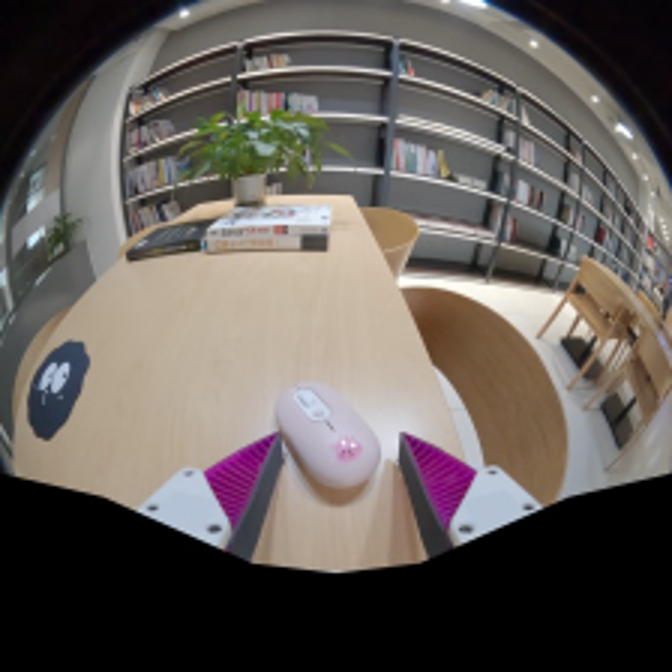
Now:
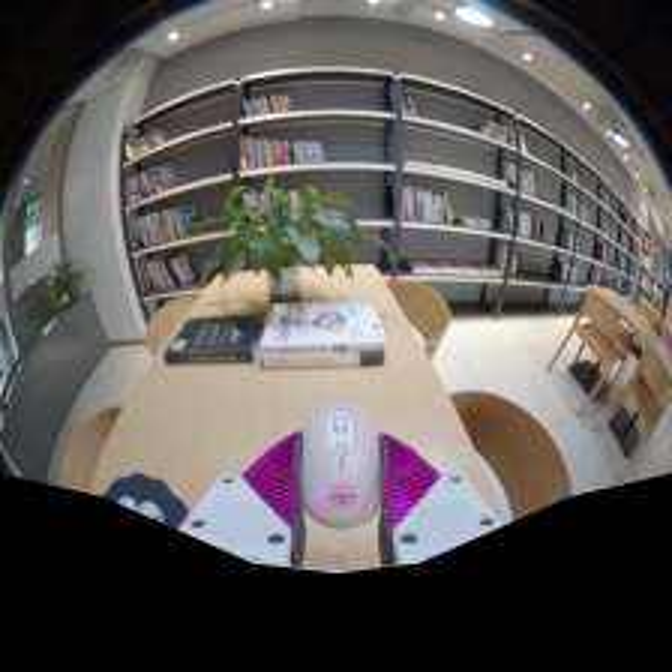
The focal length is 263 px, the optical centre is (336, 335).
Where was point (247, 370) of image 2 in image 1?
[193, 256]
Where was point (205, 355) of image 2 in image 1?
[159, 247]
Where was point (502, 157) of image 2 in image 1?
[502, 125]
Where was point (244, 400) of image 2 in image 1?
[179, 274]
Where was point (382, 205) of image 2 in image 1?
[375, 156]
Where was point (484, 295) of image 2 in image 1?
[476, 258]
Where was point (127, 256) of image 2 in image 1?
[121, 203]
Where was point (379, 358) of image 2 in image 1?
[323, 244]
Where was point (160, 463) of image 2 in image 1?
[89, 329]
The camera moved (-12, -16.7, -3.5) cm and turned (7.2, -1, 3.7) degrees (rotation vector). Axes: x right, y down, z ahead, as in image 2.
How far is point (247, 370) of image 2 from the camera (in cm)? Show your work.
In image 1: (193, 256)
Lens distortion: too large to triangulate
Depth ≈ 55.0 cm
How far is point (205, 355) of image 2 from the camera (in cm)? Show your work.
In image 1: (159, 247)
Lens distortion: too large to triangulate
Depth ≈ 55.8 cm
